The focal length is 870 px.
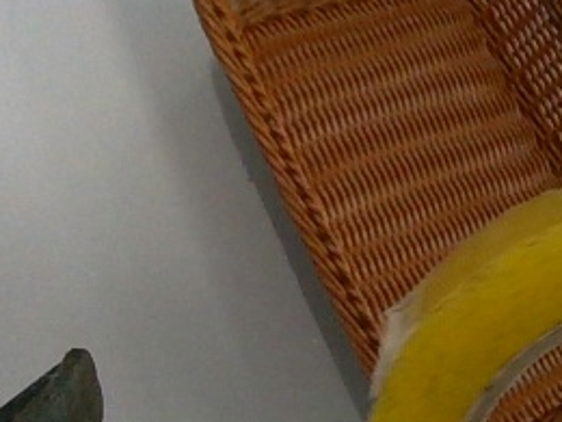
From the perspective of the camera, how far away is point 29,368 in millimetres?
397

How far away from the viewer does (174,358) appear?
0.419m

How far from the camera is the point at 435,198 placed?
0.487 metres

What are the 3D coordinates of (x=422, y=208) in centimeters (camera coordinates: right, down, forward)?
(8.0, -0.1, 48.0)

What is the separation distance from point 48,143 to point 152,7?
10.6cm

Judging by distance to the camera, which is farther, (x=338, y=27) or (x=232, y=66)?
(x=338, y=27)

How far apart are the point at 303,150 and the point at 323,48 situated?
0.071 metres

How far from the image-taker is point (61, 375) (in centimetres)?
9.5

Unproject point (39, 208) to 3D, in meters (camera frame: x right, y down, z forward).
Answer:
(-0.116, -0.001, 0.430)

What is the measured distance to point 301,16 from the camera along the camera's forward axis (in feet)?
1.670

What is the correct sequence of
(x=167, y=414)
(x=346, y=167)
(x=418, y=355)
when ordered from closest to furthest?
(x=418, y=355) < (x=167, y=414) < (x=346, y=167)

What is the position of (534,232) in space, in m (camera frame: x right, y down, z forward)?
(0.036, 0.003, 0.118)

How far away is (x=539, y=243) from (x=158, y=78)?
0.384m

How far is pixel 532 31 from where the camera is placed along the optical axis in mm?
525

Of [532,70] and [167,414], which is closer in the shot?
[167,414]

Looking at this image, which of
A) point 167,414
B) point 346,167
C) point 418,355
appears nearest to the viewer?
point 418,355

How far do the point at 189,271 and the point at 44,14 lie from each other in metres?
0.162

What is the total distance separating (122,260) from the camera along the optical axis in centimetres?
43.1

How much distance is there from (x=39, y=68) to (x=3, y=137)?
45mm

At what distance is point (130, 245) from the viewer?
1.428ft

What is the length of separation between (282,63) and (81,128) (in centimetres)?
11.7

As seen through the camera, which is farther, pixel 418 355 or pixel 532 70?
pixel 532 70

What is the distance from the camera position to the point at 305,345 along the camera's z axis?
17.30 inches
